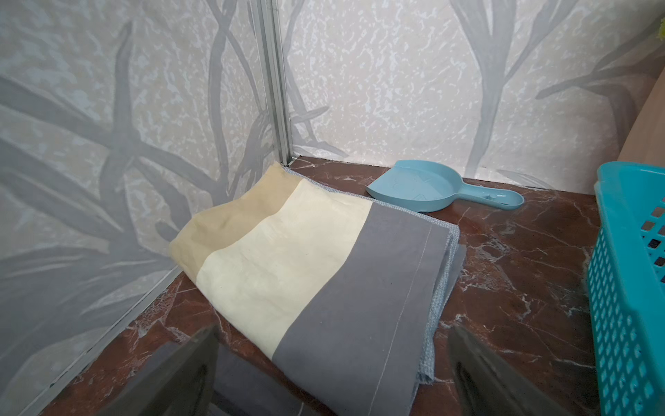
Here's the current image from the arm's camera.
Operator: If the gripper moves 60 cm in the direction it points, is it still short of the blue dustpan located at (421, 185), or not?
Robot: no
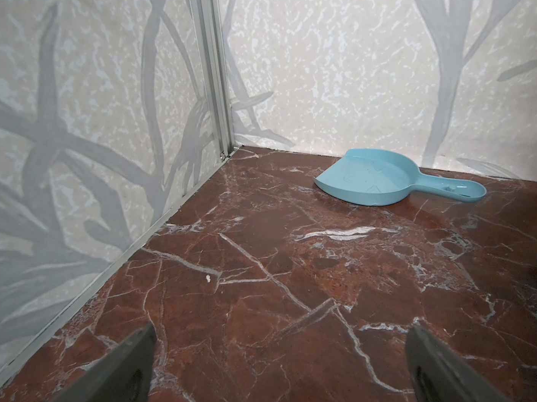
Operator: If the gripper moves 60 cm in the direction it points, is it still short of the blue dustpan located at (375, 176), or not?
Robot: no
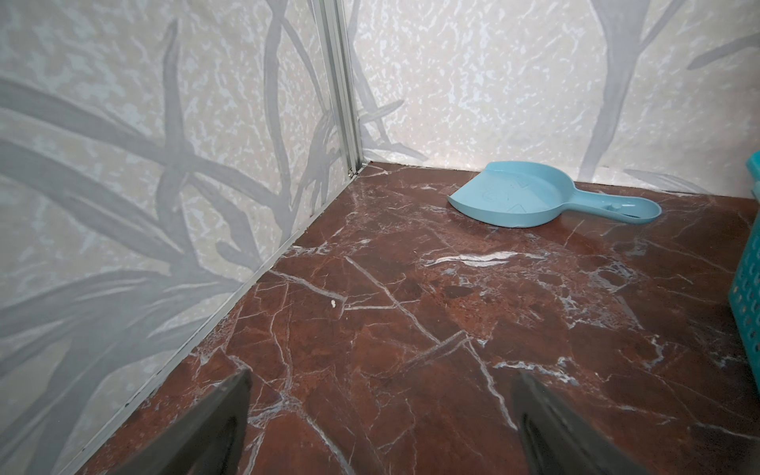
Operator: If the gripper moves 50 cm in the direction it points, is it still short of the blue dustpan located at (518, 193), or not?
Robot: no
